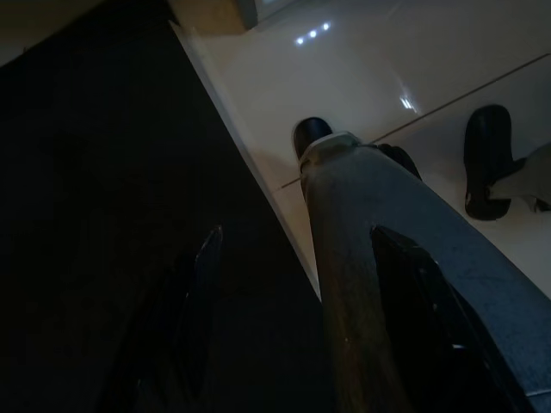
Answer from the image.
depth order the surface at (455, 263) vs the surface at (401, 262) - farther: the surface at (455, 263)
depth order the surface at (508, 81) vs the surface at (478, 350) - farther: the surface at (508, 81)
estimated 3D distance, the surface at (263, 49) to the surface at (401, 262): 53.4 cm
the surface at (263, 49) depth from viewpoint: 55.3 cm
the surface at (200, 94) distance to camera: 56.1 cm
